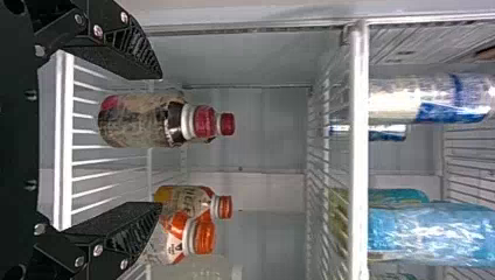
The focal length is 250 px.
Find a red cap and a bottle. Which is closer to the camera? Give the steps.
Red cap: at (204, 121), depth ≈ 28.5 cm
Bottle: at (193, 200), depth ≈ 40.8 cm
Compare the depths: 28.5 < 40.8
Closer to the camera: red cap
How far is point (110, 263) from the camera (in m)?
0.120
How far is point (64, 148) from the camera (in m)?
0.239
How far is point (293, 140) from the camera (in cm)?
57.1
